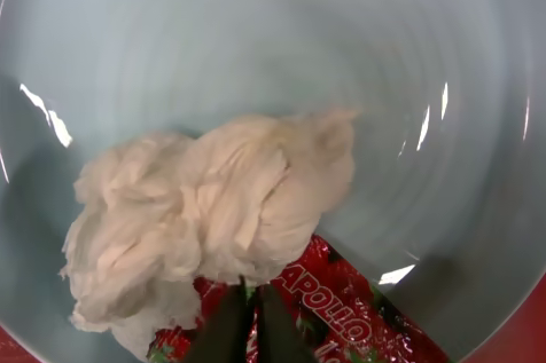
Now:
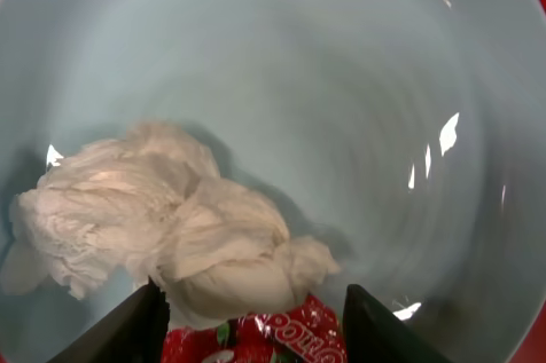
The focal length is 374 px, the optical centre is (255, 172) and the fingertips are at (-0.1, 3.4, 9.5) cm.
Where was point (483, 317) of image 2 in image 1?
[485, 274]
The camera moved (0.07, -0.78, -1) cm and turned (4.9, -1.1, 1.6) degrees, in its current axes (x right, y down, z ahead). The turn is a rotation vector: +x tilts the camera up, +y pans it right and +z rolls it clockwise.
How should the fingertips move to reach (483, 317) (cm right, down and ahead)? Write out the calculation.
Match in image 1: (485, 274)
Lens distortion: small
Corrected for the turn = (485, 274) rotated by (-4.9, 1.1, -1.6) degrees = (505, 304)
Disparity in x = 505 - 483 = 22 px
Pixels from centre = 505 - 255 = 250 px
Depth = (focal length · move right - pixels from centre · move ahead) / disparity = (374 · 0.07 - 250 · (-1)) / 22 = (26.18 - (-250)) / 22 = 276.18 / 22 = 12.6 cm
Right of the camera = (x - centre x) · depth / focal length = (483 - 255) · 12.6 / 374 = 7.7 cm
Down from the camera = (y - centre y) · depth / focal length = (317 - 172) · 12.6 / 374 = 4.9 cm
From the fingertips = (right, down, depth) - fingertips = (7.7, 4.9, 12.6) - (-0.1, 3.4, 9.5) = (7.8, 1.5, 3.1) cm
Would closing now pinch that exact spot? no
